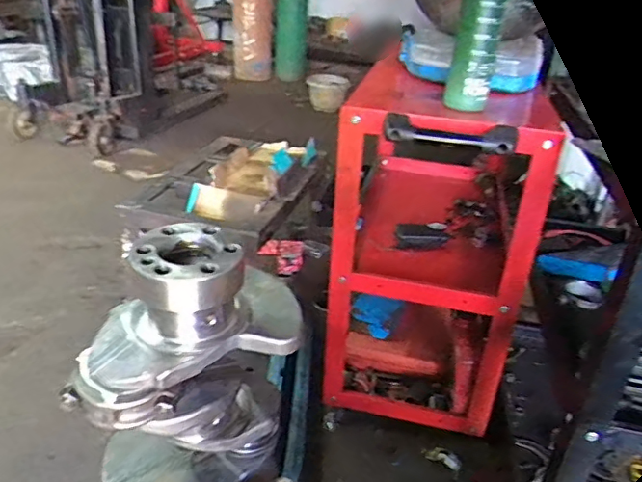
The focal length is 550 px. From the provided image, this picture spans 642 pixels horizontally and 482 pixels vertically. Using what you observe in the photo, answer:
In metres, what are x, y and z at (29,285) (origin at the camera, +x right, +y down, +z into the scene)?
(-0.817, 0.126, 1.532)

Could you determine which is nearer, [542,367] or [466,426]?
[466,426]

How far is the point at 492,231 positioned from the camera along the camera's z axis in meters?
1.307

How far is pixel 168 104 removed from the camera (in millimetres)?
2747

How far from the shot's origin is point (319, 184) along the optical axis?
174.0 cm

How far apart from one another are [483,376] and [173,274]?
904 millimetres

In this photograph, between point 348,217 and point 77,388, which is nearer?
point 77,388

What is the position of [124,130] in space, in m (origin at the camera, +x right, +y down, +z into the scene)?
(-0.927, -0.522, 2.585)

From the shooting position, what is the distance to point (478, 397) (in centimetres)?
113.1

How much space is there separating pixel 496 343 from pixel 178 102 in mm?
2238

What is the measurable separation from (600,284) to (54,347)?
1.232m

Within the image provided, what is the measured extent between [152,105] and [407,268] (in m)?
1.930

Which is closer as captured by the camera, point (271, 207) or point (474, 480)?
point (474, 480)

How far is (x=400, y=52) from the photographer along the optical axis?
44.01 inches

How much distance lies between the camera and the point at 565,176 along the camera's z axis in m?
2.427

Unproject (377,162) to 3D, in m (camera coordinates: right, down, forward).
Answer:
(0.162, -0.225, 1.568)

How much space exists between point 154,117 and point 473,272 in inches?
78.88

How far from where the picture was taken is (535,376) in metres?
1.351

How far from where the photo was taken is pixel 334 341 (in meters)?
1.114

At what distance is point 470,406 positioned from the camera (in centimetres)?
114.1

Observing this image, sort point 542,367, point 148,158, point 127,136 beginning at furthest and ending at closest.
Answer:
point 127,136, point 148,158, point 542,367

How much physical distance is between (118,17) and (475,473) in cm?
229.9

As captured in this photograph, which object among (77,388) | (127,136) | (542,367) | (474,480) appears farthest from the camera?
(127,136)
